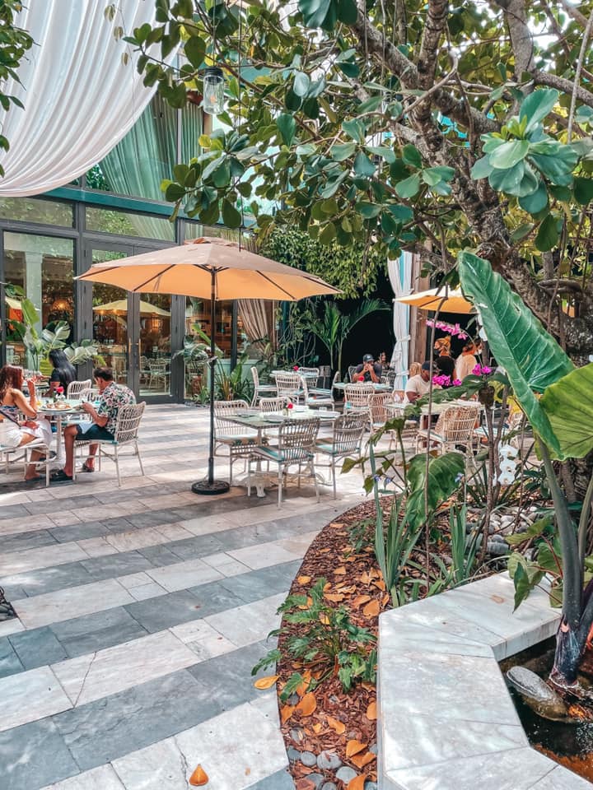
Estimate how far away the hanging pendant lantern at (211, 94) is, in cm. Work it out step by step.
Opposite edges: (214, 66), (212, 115)
Real span ~ 26.0 cm
Apparent span = sqrt((214 - 212)**2 + (115 - 66)**2) = 49 px
Focal length ~ 550 px
Depth = focal length * real span / apparent span = 550 * 26.0 / 49 = 291.8 cm
